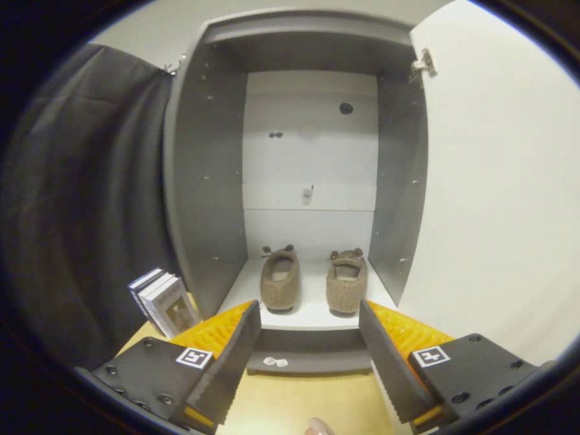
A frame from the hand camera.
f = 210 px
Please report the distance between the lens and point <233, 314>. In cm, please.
approximately 12.1 cm
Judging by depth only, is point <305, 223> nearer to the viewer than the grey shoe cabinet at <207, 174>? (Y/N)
N
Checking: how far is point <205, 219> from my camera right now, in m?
approximately 0.341 m
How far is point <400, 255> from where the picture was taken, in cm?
approximately 34.6 cm
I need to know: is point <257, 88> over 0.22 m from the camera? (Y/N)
Y
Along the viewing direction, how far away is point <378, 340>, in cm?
approximately 9.0 cm
